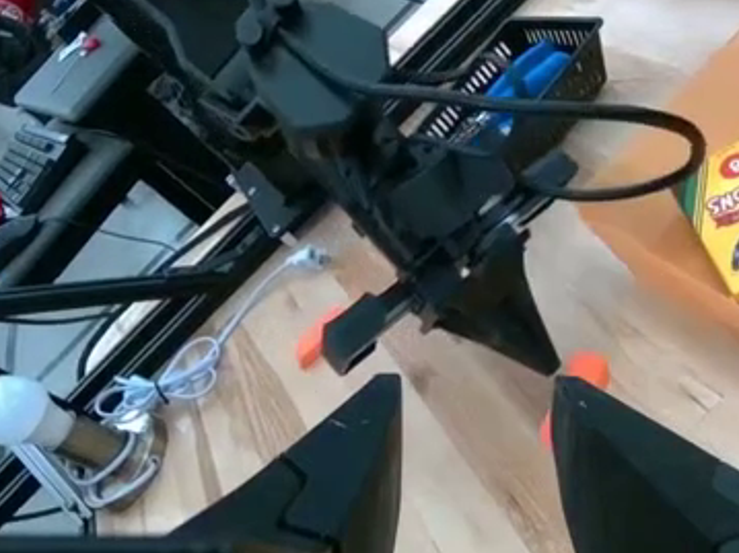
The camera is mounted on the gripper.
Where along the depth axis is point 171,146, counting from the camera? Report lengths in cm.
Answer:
110.9
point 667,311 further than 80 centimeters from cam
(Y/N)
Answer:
N
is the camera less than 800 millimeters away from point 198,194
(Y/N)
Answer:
N
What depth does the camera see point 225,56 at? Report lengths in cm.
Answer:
39.2
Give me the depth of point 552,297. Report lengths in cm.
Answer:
44.5
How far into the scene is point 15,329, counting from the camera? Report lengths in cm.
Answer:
360.6
